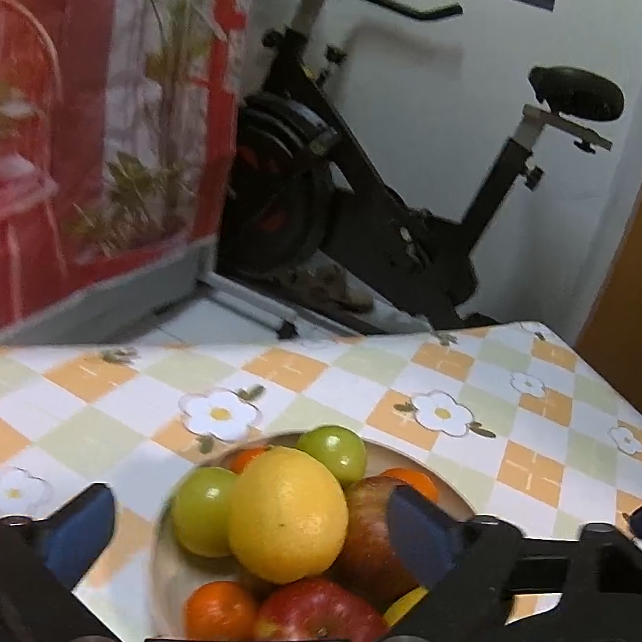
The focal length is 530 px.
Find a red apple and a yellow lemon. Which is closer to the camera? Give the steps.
Red apple: at (304, 610), depth ≈ 20.2 cm
Yellow lemon: at (288, 504), depth ≈ 22.3 cm
Depths: 20.2 < 22.3
Closer: red apple
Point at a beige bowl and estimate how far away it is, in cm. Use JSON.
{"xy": [178, 572], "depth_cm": 25.9}
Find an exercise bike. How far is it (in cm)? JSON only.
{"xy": [285, 209], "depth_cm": 129.0}
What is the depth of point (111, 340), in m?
1.186
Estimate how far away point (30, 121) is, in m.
0.737
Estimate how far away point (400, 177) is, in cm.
135.1
